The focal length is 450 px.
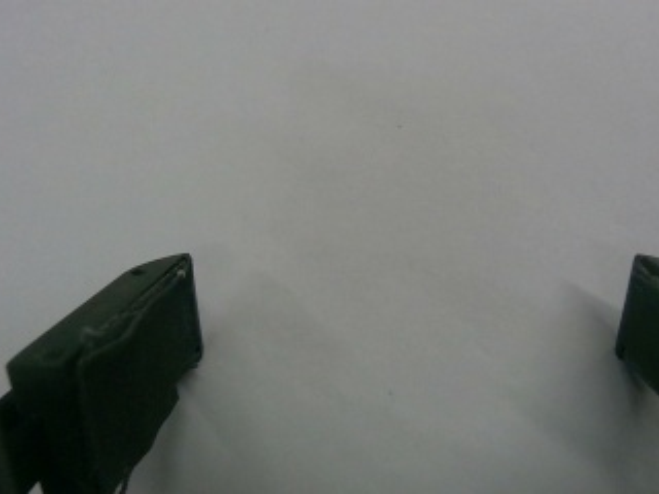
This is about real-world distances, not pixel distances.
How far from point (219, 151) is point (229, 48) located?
0.139ft

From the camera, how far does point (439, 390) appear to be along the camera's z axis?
0.306 ft

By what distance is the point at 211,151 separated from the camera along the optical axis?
0.127m

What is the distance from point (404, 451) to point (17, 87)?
151 mm

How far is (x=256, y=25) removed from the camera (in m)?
0.151

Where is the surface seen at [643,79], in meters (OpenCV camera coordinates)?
(0.095, -0.051, 0.127)

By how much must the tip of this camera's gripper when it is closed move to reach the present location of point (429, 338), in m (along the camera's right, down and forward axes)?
(0.003, 0.014, -0.013)

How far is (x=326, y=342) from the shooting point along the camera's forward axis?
100 mm

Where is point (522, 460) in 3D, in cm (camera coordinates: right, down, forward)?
(3.9, 4.3, 8.6)

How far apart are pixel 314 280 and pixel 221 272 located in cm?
2.3

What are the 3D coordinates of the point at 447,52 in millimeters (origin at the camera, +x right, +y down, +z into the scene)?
(38, -62, 140)

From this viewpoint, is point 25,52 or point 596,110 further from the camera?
point 25,52

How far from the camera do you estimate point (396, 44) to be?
143 mm

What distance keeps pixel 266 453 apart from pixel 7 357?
6.3 cm

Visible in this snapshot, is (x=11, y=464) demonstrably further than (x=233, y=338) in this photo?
No

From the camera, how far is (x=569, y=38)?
0.137 m

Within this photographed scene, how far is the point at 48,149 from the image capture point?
0.132 meters

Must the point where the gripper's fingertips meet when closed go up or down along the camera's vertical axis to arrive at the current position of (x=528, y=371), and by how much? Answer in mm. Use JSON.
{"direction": "down", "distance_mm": 21}

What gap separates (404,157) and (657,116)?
0.075 metres

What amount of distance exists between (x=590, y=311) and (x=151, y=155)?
0.120 metres

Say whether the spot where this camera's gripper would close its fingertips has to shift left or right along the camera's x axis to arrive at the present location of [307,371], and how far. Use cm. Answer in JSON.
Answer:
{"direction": "left", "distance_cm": 2.4}

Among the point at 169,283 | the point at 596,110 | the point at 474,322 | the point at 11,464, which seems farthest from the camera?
the point at 596,110

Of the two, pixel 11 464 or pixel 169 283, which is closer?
pixel 11 464

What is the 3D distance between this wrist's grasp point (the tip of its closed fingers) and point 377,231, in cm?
1.2

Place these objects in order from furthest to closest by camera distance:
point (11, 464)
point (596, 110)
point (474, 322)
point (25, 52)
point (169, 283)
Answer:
1. point (25, 52)
2. point (596, 110)
3. point (474, 322)
4. point (169, 283)
5. point (11, 464)

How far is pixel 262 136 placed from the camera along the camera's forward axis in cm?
12.9

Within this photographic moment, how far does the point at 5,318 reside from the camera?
110 mm
